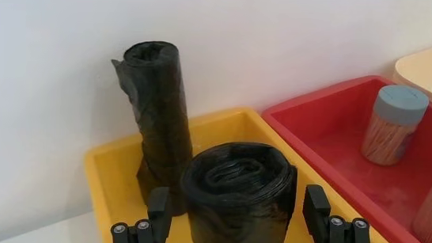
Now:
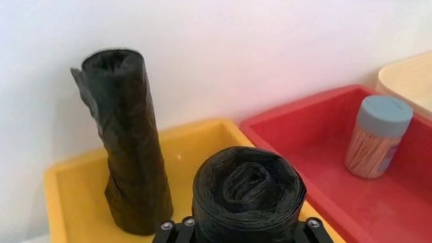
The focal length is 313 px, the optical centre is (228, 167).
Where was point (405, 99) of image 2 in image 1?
[421, 88]
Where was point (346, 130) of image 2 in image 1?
[362, 120]
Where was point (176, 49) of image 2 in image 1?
[204, 41]
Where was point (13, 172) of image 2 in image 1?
[56, 155]
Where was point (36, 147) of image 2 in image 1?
[77, 132]
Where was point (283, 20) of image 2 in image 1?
[304, 13]
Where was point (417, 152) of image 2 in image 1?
out of view
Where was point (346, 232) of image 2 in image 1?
[365, 210]
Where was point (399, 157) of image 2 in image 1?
[414, 144]
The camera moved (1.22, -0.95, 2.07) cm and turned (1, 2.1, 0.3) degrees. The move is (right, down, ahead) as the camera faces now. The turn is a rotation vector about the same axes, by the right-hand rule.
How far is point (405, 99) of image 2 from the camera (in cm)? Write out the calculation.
In image 1: (421, 88)
Lens distortion: small
With the camera's turn undone = (421, 88) rotated by (-1, -2.1, -0.3) degrees = (404, 94)
Parallax in y = 94 - 99 = -5 px, too small to triangulate
Depth by eye ≈ 34.2 cm
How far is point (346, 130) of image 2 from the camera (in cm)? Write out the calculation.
In image 1: (362, 120)
Lens distortion: small
With the camera's turn undone = (362, 120) rotated by (-1, -2.1, -0.3) degrees = (348, 126)
Parallax in y = 126 - 130 = -4 px, too small to triangulate
Depth by eye ≈ 41.0 cm
